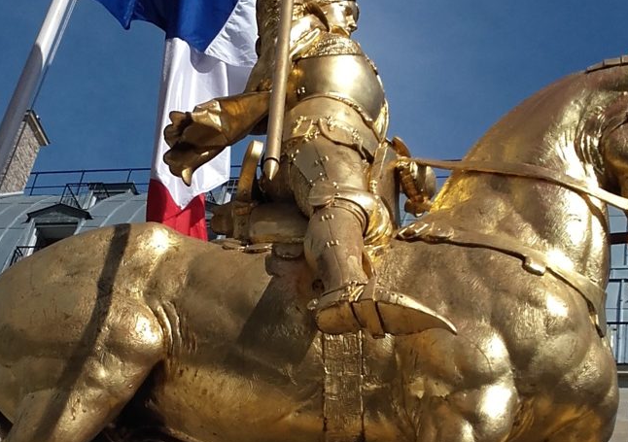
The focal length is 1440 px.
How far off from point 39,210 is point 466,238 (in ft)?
104

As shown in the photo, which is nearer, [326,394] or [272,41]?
[326,394]

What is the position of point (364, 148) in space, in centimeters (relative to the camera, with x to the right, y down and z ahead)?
(23, -34, 672)

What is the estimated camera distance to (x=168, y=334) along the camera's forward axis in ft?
20.9

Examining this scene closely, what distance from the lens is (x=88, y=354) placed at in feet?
20.5

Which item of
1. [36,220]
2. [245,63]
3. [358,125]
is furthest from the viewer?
[36,220]

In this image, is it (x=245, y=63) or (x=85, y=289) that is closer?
(x=85, y=289)

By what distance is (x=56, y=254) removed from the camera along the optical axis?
671 cm

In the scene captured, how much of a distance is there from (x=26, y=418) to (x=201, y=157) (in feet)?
5.57

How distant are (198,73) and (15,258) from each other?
2578 centimetres

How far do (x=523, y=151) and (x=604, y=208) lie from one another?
17.8 inches

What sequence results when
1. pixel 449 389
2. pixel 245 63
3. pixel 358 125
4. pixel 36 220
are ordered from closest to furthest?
1. pixel 449 389
2. pixel 358 125
3. pixel 245 63
4. pixel 36 220

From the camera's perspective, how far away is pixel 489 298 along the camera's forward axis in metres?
5.95

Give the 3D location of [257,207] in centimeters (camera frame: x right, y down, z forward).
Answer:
(-27, -6, 685)

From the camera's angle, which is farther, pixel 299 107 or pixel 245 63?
pixel 245 63

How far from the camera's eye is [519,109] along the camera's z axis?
6798 millimetres

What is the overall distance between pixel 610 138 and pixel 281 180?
151 cm

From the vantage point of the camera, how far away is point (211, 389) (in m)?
6.23

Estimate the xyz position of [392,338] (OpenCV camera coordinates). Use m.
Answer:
(0.33, 0.49, 6.06)

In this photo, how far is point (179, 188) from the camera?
9.19m

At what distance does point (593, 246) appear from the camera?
625 cm

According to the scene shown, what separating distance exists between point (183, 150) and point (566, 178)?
6.45 ft

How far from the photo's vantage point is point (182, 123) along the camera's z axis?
716cm
